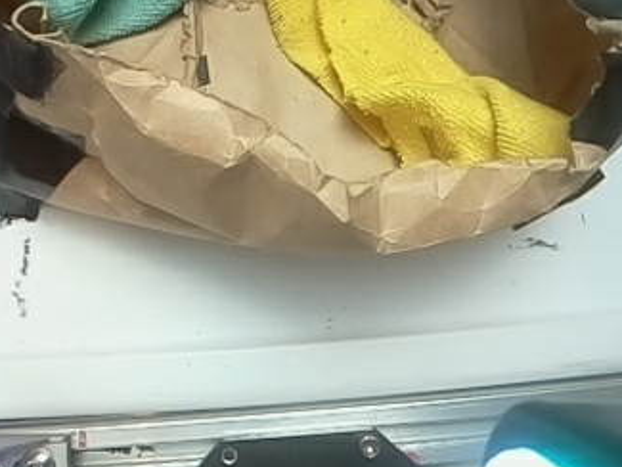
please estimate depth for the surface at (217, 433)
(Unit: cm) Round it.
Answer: 28 cm
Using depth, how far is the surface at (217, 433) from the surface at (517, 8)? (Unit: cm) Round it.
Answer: 24 cm
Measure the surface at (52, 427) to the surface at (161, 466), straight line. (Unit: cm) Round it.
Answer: 5 cm
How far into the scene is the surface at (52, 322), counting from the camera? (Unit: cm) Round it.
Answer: 28 cm
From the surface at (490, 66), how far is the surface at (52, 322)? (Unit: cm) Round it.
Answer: 24 cm
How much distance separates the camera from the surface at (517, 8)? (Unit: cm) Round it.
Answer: 31 cm
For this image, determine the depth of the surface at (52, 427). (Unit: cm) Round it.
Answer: 27 cm
